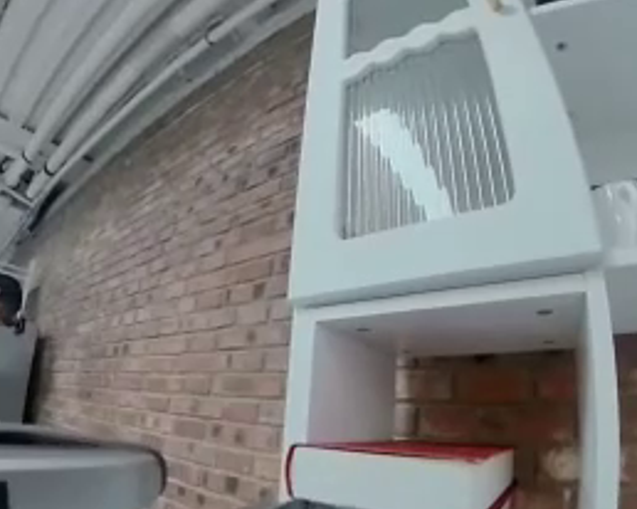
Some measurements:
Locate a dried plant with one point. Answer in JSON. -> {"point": null}
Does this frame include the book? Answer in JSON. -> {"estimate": true}
